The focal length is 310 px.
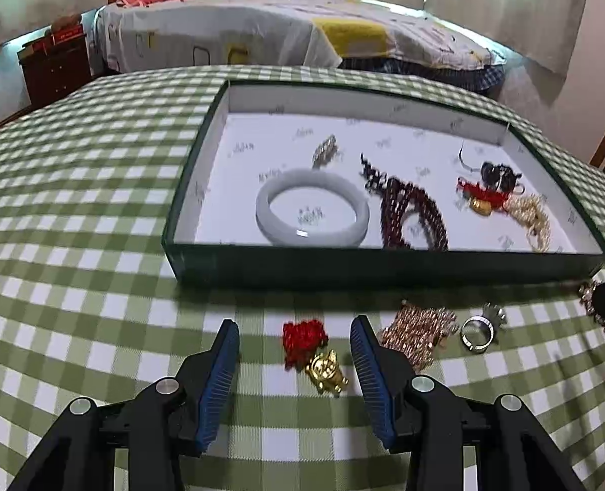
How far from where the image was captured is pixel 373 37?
54.7 cm

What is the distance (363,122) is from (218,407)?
0.286m

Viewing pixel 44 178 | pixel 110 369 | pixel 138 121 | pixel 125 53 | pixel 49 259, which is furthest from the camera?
pixel 125 53

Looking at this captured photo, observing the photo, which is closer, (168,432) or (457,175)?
(168,432)

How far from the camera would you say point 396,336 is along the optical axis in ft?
0.455

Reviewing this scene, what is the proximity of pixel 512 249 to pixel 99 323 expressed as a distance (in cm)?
27.2

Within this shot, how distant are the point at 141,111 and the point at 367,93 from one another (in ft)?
0.795

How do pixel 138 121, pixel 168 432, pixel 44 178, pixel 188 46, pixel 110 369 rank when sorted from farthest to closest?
pixel 188 46
pixel 138 121
pixel 44 178
pixel 110 369
pixel 168 432

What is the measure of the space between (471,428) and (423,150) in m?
0.261

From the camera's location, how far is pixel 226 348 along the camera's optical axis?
0.103 meters

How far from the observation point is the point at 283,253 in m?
0.128

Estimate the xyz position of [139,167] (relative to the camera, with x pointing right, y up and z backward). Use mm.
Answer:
(-128, 62, -213)

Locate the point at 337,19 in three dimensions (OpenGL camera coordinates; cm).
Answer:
(7.2, 45.5, -49.5)

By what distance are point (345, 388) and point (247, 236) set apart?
0.098 metres

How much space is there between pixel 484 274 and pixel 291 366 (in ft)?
0.390

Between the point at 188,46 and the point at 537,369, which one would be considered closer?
the point at 537,369

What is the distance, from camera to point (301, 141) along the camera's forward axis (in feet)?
0.820

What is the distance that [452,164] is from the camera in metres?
0.260

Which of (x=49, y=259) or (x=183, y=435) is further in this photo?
(x=49, y=259)

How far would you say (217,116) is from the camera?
0.745 feet

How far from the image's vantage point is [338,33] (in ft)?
1.605

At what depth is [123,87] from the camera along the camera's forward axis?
13.25 inches

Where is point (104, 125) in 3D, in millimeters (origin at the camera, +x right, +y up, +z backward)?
(-210, 129, -261)
